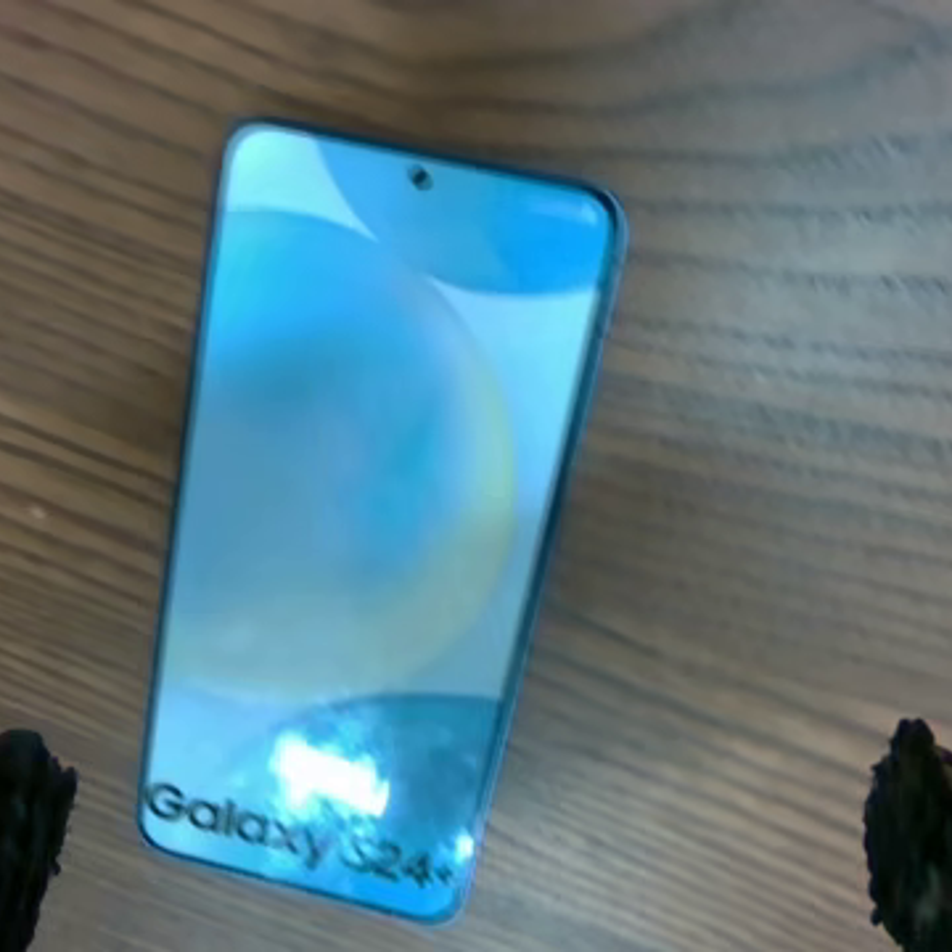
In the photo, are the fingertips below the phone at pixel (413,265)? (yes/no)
Yes.

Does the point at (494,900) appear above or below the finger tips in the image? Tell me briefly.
In the image, the point at (494,900) is below the finger tips.

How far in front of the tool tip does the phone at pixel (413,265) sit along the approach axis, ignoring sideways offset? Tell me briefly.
Around 8.6 centimetres forward.

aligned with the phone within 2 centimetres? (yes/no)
no

